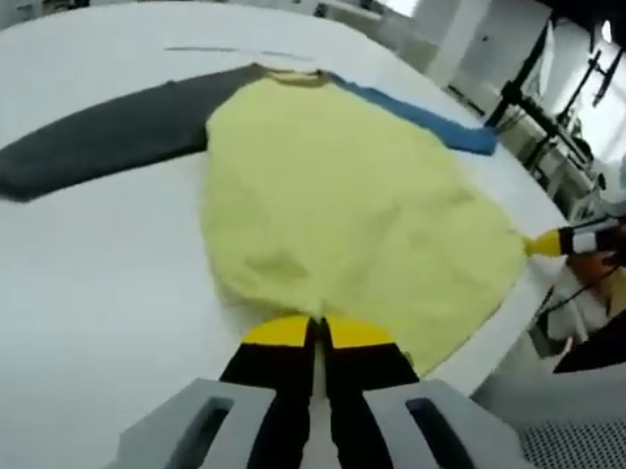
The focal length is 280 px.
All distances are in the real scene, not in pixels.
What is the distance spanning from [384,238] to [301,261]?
3.33 inches

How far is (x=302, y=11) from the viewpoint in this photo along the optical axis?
1.825 m

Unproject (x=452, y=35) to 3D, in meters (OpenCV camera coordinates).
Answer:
(2.133, -2.901, 2.973)

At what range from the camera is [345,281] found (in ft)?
0.593

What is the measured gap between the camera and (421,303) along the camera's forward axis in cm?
19.6

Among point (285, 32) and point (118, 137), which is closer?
point (118, 137)

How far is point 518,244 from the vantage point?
0.940ft

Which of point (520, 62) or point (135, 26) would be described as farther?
point (520, 62)

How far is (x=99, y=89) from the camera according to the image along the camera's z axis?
0.748 ft

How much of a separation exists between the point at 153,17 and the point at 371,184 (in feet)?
2.250

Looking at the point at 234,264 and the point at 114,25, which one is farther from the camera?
the point at 114,25

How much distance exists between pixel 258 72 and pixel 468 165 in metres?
0.359

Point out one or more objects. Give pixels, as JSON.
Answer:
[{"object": "white table", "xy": [58, 308]}]

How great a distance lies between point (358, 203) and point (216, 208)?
0.119 meters

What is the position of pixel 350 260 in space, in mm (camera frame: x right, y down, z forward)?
(27, 19, 195)

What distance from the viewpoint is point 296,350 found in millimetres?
90

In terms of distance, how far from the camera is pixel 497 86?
334.0 centimetres

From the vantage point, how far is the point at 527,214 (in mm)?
367
